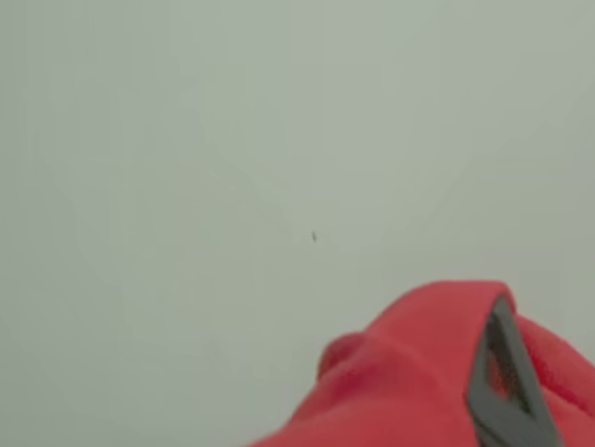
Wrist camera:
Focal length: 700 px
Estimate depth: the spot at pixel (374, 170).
61.5 cm

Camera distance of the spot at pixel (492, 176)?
60.2 cm

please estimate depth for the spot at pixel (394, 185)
61.4 cm

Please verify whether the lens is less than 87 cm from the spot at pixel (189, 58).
yes

